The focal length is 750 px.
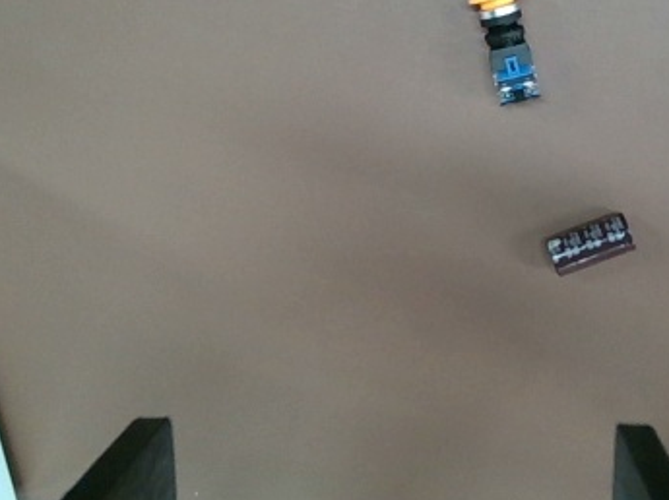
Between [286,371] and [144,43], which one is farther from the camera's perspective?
[286,371]

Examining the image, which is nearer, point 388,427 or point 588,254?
point 588,254

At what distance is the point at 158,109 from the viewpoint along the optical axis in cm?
60.1

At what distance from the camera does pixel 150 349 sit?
0.665 m

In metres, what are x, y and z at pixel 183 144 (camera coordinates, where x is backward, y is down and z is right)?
(-0.605, -0.084, -0.116)

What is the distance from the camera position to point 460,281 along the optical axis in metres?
0.587

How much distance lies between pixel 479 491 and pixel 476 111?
31.8cm

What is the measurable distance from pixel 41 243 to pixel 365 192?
273mm

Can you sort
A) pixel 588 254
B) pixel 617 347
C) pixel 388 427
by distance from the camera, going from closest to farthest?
pixel 588 254 → pixel 617 347 → pixel 388 427

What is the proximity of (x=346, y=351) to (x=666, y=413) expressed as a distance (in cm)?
26.1

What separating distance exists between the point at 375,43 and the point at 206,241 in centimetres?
20.9

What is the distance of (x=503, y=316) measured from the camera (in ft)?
1.929

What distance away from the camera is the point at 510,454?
621 mm

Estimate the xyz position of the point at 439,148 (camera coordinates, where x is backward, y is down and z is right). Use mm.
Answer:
(-560, -77, 79)

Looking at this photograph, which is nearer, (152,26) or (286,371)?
(152,26)

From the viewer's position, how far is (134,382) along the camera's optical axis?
67.7 centimetres

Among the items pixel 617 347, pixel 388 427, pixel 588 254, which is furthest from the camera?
pixel 388 427

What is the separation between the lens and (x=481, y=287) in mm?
585

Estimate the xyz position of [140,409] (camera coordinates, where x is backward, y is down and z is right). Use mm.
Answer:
(-684, 133, -161)

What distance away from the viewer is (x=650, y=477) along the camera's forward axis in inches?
4.83

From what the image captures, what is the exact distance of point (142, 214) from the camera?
0.630 metres

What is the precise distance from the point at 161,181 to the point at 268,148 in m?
0.092

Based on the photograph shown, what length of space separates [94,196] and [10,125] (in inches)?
3.39
